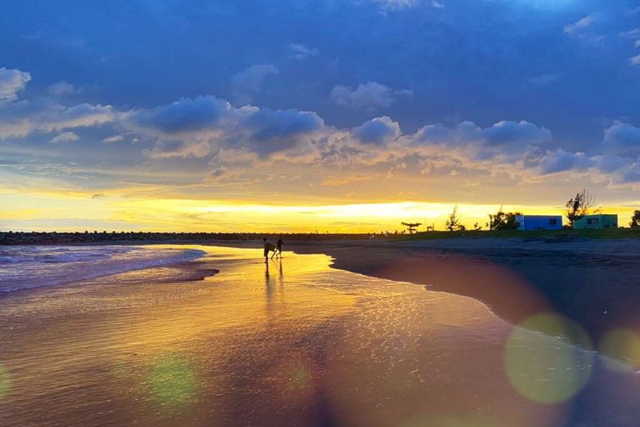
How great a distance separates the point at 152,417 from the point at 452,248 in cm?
4627

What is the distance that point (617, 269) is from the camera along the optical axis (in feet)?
62.4

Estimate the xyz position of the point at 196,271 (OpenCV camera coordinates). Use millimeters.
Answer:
(-8723, 4093, 31953)

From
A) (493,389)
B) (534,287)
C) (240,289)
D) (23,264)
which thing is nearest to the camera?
(493,389)

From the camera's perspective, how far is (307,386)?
738 cm

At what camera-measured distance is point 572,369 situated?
8.05m

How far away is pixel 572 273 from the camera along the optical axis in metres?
18.9

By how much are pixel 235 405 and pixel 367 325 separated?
6051mm

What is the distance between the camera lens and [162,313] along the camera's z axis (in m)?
14.2

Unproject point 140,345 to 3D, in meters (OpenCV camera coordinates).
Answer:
(-4.05, 2.97, 10.22)

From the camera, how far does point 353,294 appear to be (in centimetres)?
1825

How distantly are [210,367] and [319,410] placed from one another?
9.44ft

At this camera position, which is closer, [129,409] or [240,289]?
[129,409]

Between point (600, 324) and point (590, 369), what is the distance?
3.78 meters

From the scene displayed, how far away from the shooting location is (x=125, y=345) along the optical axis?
33.6 ft

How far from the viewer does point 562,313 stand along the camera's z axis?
12602mm

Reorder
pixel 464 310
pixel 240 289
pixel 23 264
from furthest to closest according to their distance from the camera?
pixel 23 264
pixel 240 289
pixel 464 310

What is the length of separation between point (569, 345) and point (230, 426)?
7.63 meters

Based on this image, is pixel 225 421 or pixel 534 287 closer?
pixel 225 421

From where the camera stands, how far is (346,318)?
1314 cm

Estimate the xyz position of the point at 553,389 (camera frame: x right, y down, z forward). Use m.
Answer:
(3.67, 2.76, 7.12)

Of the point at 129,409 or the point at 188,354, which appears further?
the point at 188,354

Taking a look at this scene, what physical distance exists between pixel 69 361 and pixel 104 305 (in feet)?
25.0
